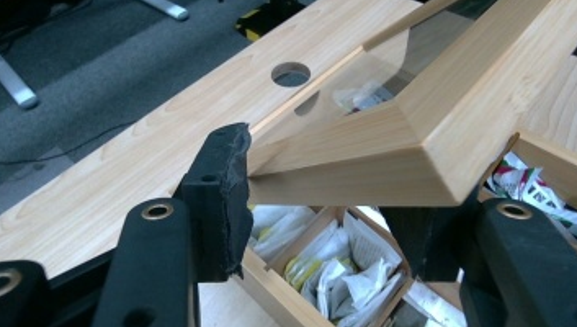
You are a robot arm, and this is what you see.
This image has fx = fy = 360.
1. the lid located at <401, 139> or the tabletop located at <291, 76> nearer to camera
lid
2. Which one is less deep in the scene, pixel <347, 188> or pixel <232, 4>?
pixel <347, 188>
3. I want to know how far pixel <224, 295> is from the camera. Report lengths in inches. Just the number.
11.2
